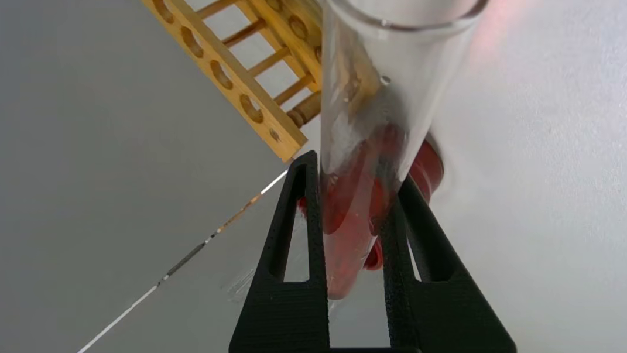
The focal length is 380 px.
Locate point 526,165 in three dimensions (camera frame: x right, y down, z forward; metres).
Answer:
(0.135, -0.007, 0.237)

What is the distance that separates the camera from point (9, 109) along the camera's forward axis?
15.06 inches

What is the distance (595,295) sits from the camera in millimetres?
268

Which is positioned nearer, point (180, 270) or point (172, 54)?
point (180, 270)

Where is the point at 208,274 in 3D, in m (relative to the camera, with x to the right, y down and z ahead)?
(-0.115, 0.108, 0.416)

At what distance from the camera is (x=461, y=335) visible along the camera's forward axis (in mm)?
69

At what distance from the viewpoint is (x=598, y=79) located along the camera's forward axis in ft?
0.580

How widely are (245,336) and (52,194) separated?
0.399m

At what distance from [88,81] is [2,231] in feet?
0.569

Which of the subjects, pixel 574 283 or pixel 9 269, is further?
pixel 9 269

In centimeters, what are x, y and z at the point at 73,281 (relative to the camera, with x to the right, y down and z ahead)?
(-23.8, 10.4, 37.2)

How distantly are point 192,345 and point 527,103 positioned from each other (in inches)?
14.97

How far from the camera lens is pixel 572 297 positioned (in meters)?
0.285

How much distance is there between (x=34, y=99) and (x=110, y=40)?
0.338 feet

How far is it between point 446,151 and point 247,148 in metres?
0.255

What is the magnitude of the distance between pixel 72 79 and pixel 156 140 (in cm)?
10.8

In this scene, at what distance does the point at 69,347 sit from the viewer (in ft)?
1.186

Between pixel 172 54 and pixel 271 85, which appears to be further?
pixel 172 54

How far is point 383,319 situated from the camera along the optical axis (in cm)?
47.4

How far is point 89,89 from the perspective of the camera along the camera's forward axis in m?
0.413

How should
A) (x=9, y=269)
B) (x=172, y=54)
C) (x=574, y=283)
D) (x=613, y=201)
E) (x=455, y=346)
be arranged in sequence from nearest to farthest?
(x=455, y=346), (x=613, y=201), (x=574, y=283), (x=9, y=269), (x=172, y=54)

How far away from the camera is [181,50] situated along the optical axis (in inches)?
18.03

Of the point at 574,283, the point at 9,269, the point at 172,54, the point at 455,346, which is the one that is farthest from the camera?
the point at 172,54
